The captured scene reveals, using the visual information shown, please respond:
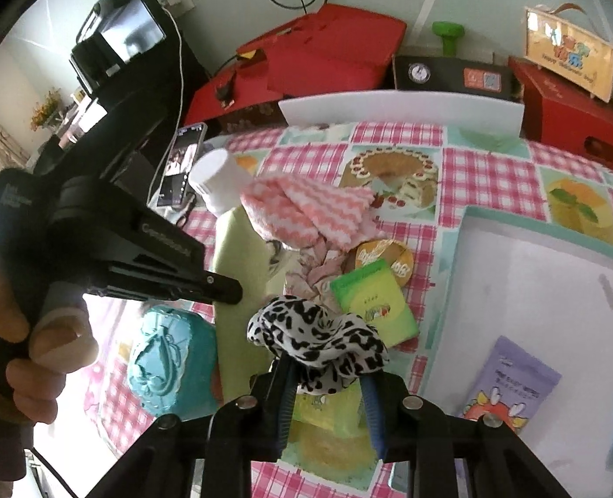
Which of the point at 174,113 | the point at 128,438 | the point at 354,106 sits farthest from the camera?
the point at 174,113

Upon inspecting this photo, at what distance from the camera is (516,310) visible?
16.5cm

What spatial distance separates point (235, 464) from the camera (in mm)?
45

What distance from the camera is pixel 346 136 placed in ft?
1.16

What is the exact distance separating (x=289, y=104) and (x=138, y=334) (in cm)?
42.6

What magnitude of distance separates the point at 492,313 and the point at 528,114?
1.313 feet

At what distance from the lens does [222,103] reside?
20.49 inches

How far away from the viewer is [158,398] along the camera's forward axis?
0.478 ft

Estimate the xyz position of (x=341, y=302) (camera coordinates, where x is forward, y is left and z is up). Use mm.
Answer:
(191, -25, -39)

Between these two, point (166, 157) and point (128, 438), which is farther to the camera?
point (166, 157)

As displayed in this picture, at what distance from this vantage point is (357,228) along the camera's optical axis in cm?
24.2

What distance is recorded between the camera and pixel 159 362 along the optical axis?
0.16 meters

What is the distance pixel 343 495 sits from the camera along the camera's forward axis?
0.455ft

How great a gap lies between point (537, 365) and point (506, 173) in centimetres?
21.4

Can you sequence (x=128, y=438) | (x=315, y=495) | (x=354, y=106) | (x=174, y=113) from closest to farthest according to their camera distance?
(x=315, y=495) < (x=128, y=438) < (x=354, y=106) < (x=174, y=113)

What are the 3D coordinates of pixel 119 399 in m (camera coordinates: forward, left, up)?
(0.256, 0.261, -0.191)

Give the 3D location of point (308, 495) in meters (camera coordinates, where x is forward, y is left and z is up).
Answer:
(0.146, 0.003, -0.192)

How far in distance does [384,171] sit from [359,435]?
0.890 feet

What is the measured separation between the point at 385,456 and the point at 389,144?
33.5 centimetres

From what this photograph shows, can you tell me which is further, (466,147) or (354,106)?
(354,106)

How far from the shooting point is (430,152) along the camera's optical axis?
0.29 m

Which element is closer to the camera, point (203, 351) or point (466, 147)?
point (203, 351)

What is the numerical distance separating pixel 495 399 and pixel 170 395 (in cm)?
22.0
